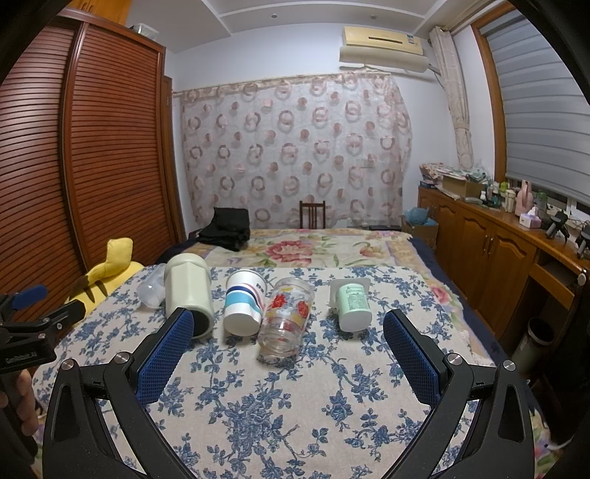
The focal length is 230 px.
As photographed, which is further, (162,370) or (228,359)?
(228,359)

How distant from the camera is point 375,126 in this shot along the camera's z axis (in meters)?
1.791

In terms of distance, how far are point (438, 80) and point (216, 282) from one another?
2.666 m

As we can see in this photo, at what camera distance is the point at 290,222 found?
2243 mm

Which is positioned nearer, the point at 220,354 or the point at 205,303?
the point at 220,354

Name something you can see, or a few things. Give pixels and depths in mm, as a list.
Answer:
- tumbler (188,295): 290 mm

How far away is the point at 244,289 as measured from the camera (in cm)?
31.8

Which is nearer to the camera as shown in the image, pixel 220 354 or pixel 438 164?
pixel 220 354

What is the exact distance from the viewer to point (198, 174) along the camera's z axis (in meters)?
2.136

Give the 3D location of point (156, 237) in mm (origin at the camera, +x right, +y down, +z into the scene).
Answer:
(-784, -44, 1180)

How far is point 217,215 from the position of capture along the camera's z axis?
55.96 inches

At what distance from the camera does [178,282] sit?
12.26 inches

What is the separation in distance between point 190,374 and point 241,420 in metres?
0.097

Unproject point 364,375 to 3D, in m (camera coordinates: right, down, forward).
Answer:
(0.090, 0.157, 0.229)

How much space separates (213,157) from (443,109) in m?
2.412

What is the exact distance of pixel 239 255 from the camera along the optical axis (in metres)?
1.228

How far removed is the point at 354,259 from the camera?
110.5cm

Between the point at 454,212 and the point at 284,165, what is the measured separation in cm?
154.1
